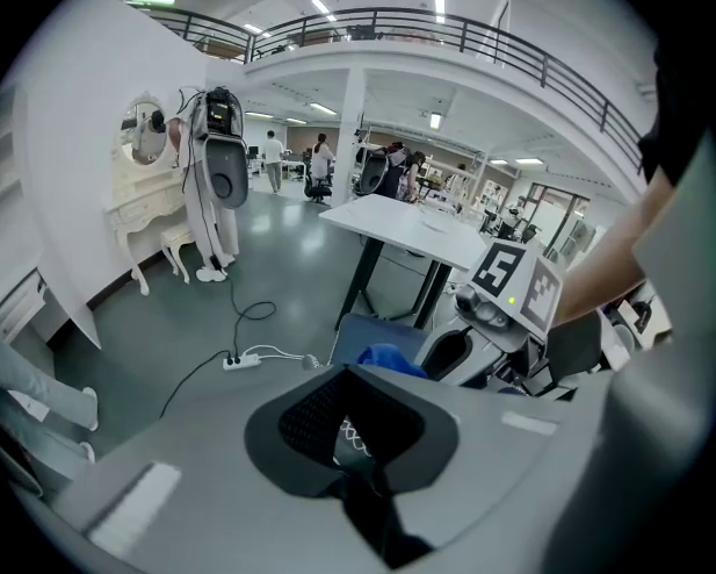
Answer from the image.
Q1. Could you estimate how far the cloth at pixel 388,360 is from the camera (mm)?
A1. Roughly 152 mm from the viewpoint.

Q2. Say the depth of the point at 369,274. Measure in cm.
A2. Around 131.6 cm.

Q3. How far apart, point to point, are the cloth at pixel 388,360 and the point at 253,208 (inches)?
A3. Just about 136.9 in.

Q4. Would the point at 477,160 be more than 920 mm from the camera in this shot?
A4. yes

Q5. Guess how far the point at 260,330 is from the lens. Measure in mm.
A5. Somewhere near 1026 mm.

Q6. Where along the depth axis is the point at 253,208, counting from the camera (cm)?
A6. Its depth is about 267.5 cm.

